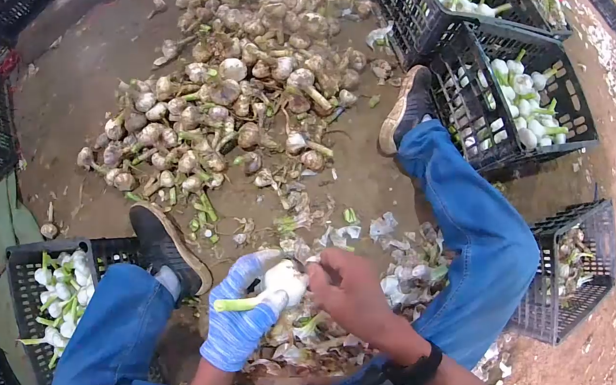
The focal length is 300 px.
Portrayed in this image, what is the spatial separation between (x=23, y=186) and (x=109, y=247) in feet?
1.923

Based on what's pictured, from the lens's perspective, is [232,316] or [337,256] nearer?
[232,316]

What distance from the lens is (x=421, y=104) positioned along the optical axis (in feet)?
2.159

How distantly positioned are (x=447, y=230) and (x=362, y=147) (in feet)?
1.017

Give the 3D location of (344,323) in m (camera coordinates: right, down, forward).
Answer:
(0.045, 0.148, 0.316)

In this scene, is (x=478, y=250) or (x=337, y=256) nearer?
(x=337, y=256)

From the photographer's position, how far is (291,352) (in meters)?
0.627

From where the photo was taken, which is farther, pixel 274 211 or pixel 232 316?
pixel 274 211

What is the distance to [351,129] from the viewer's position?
2.409ft

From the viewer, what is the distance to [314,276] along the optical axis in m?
0.337

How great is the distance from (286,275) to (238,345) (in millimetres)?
97

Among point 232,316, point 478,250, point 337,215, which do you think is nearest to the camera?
point 232,316

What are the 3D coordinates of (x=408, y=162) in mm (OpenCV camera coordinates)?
(231, -67, 651)

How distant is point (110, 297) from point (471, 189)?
2.190ft

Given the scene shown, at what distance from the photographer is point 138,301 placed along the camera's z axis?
0.445m

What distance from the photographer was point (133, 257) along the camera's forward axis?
0.605 metres

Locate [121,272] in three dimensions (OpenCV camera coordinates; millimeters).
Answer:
(-350, 155, 474)

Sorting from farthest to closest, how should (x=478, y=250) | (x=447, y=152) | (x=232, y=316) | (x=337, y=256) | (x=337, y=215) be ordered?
1. (x=337, y=215)
2. (x=447, y=152)
3. (x=478, y=250)
4. (x=337, y=256)
5. (x=232, y=316)

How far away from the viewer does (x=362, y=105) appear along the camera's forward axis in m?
0.751

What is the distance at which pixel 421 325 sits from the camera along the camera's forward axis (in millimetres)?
432

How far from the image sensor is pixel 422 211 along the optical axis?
707 millimetres

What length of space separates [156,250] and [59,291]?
10.65 inches

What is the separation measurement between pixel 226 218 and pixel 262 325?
42.4 centimetres
